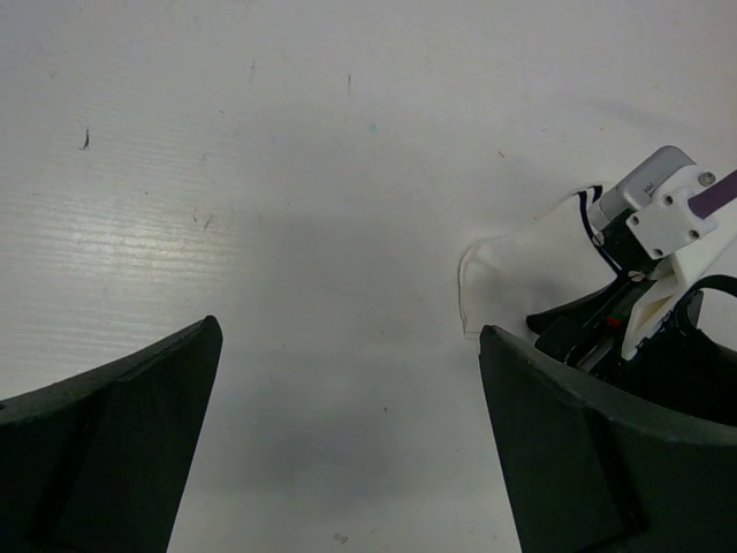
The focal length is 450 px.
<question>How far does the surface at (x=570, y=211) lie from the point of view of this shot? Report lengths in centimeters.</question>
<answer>~36.1 centimeters</answer>
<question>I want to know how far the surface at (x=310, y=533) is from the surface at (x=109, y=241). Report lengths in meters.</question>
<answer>~0.212 meters</answer>
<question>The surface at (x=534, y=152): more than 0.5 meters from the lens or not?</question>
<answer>No</answer>
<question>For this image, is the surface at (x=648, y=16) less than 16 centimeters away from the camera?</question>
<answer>No</answer>
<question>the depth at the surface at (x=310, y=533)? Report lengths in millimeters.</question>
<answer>~277 millimeters</answer>
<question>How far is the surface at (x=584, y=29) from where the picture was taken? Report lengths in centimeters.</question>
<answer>~37.9 centimeters</answer>
